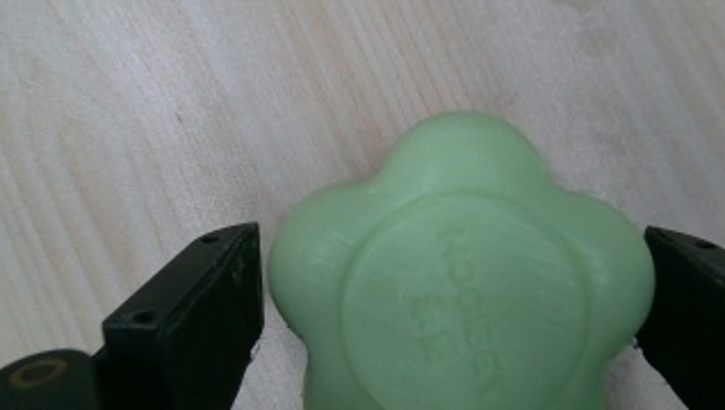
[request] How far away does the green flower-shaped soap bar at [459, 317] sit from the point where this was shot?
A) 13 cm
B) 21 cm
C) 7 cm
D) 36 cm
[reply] C
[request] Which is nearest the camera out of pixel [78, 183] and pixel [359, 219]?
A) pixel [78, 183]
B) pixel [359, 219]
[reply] B
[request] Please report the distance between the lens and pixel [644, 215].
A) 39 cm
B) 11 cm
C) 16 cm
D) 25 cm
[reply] B
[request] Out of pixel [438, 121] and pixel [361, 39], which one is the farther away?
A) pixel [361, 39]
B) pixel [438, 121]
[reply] A
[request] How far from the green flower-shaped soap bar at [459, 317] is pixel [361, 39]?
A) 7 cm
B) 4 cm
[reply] A
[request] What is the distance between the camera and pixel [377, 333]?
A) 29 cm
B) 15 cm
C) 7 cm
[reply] C
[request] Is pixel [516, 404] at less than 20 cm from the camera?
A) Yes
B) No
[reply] A
